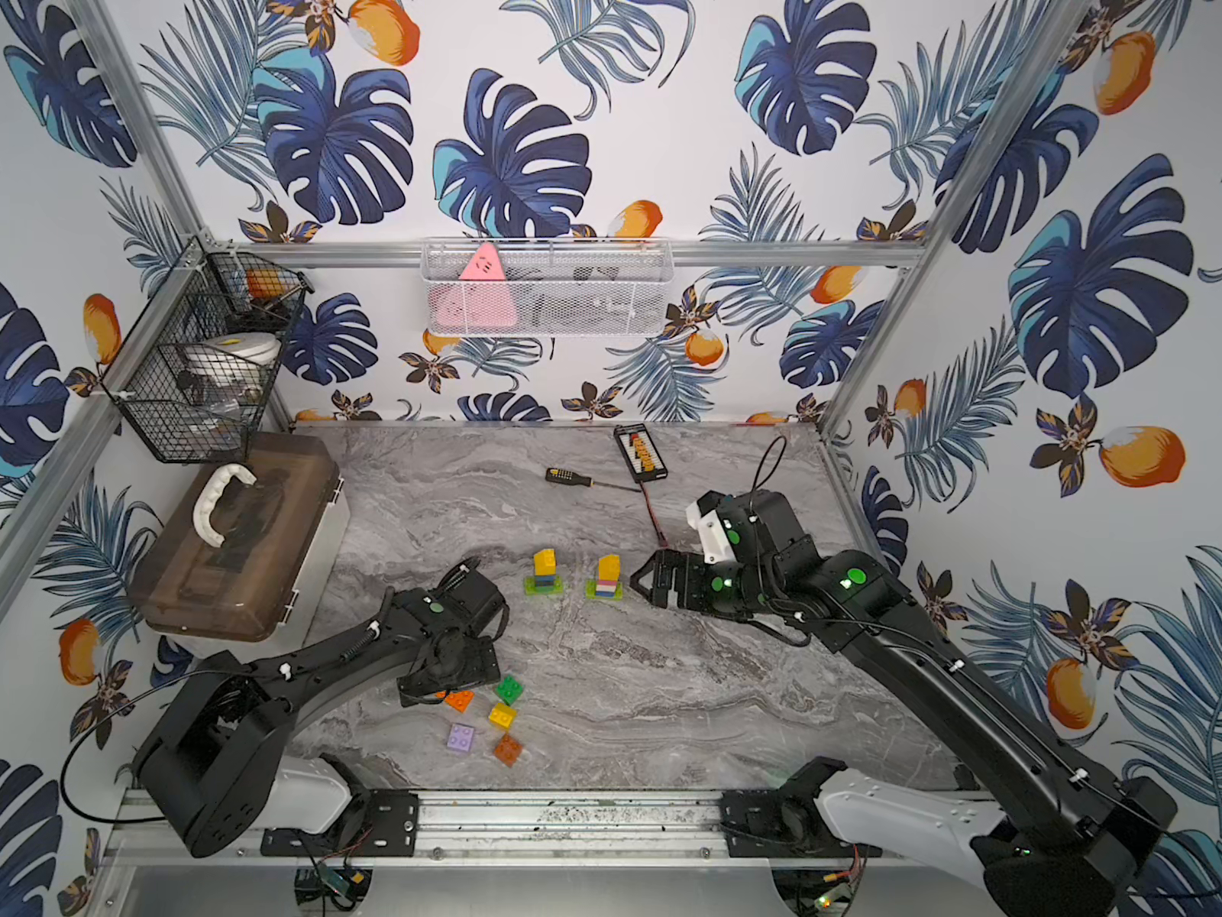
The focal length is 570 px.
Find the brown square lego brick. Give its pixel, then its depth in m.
(509, 750), 0.814 m
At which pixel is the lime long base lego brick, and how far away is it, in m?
(531, 584), 0.966 m
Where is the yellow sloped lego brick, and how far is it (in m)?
(503, 714), 0.827 m
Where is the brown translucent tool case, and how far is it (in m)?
(250, 511), 0.859 m
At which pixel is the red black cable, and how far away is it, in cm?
(647, 495), 111.3 cm
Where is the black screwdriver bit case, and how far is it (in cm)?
(644, 461), 114.8 cm
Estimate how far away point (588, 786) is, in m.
0.795
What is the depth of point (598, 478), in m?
1.142
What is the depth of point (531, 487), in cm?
113.1
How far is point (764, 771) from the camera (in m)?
0.809
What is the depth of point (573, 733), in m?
0.840
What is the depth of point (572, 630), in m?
0.942
